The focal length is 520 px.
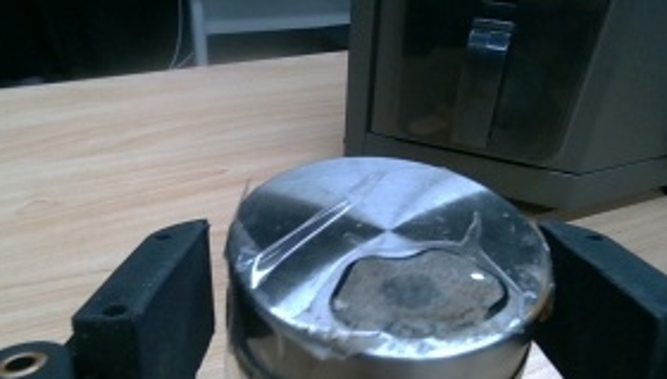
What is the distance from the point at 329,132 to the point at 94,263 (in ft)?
0.483

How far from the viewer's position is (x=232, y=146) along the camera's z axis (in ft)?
0.919

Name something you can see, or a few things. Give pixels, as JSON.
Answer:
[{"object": "jar", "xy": [387, 299]}]

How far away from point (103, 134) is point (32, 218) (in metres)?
0.076

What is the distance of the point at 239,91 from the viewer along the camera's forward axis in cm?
33.8

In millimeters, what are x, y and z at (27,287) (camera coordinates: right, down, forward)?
(-114, 36, 187)

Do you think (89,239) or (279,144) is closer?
(89,239)

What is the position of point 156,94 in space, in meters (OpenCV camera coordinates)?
(-0.113, -0.060, 0.330)

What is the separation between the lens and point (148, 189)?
0.244 metres

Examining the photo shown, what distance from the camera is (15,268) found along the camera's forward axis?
19.5 cm

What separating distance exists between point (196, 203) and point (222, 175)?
1.01 inches

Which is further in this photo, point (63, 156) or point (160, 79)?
point (160, 79)

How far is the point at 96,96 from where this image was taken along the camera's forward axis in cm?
32.3

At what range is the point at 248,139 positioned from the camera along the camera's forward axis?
28.8cm

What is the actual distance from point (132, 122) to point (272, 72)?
110 millimetres

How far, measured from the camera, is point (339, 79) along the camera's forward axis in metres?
0.360

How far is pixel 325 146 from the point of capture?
0.928 feet
